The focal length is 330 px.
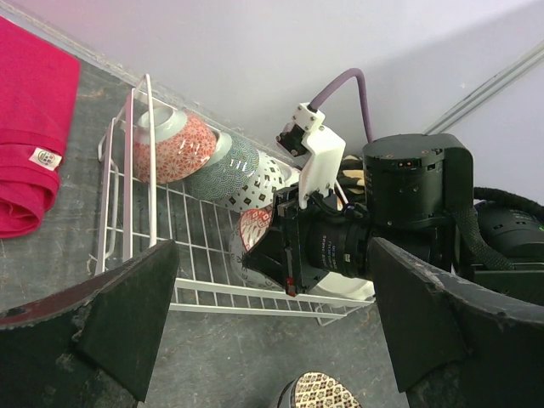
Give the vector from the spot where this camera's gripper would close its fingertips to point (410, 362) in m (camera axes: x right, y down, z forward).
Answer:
(0.045, 0.031, -0.044)

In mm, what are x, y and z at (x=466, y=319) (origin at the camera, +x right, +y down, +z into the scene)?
(42, 26, 73)

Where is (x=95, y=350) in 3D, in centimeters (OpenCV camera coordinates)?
(-4.5, 3.6, 8.1)

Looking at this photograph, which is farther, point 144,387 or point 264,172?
point 264,172

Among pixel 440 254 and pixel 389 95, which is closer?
pixel 440 254

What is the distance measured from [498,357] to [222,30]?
614 millimetres

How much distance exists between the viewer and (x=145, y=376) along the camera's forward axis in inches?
4.40

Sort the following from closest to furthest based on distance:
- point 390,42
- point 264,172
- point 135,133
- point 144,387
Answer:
1. point 144,387
2. point 135,133
3. point 264,172
4. point 390,42

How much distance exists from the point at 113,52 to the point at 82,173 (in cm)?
26.4

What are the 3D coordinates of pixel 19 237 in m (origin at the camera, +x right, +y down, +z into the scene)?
(-0.249, 0.033, 0.319)

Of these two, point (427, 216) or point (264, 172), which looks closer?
point (427, 216)

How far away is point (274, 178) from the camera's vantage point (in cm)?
49.0

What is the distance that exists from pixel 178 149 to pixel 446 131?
81.8 centimetres

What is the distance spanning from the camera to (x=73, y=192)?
388mm

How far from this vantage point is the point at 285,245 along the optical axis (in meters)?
0.302

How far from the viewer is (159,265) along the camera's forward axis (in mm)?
125

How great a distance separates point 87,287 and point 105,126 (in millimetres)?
462

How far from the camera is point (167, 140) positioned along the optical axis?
0.379m

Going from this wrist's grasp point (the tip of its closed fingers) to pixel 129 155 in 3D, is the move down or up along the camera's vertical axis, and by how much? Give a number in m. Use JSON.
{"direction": "up", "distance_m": 0.069}

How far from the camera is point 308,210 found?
11.39 inches

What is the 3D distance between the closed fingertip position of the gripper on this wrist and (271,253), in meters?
0.195

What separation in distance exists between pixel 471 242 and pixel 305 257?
130 millimetres

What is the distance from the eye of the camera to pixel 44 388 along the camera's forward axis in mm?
66

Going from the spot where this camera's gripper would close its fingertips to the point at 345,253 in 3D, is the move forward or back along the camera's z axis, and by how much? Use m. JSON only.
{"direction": "forward", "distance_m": 0.120}

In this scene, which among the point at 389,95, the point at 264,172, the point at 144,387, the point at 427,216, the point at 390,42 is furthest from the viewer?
the point at 389,95

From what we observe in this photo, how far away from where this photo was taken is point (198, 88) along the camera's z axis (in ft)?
2.119

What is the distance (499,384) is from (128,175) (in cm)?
33.2
